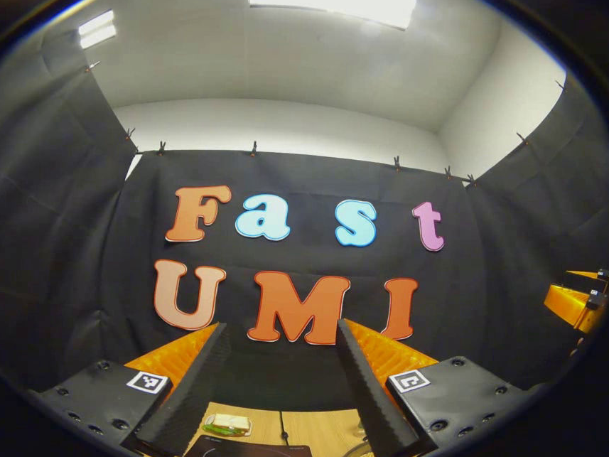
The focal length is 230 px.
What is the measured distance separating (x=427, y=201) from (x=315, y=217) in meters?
0.563

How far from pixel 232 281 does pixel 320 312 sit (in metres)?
0.318

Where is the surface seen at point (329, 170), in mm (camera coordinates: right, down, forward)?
(122, -310, 1036)

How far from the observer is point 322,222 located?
873 mm

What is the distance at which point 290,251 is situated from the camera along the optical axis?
803 mm

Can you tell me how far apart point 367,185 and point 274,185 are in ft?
1.372

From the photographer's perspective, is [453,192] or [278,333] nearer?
[278,333]

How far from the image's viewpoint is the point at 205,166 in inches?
38.67

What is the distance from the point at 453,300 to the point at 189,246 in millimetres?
1060

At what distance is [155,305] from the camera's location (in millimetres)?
655

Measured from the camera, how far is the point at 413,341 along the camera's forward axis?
0.671 m

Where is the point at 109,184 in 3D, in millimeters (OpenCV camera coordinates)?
(-888, -226, 737)

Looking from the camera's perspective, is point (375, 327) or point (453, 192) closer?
point (375, 327)

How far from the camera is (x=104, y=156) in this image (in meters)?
0.692

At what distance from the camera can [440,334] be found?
0.666 metres

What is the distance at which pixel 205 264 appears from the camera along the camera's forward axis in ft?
2.437

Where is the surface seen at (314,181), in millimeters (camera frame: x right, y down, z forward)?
(47, -235, 987)

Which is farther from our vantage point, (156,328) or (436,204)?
(436,204)

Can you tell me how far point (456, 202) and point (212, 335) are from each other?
1.208 m

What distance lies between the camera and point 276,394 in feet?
1.941

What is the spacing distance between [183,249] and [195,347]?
0.764m
